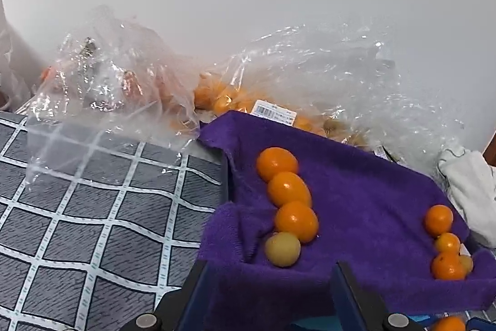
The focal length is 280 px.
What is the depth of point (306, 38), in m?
0.37
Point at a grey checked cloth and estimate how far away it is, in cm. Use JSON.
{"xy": [49, 244], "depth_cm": 13.2}
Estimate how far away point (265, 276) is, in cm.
14.1
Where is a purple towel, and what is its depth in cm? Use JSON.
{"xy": [367, 190], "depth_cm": 34.1}
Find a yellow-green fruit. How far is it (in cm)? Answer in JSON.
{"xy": [283, 249], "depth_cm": 18.5}
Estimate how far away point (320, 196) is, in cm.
28.6
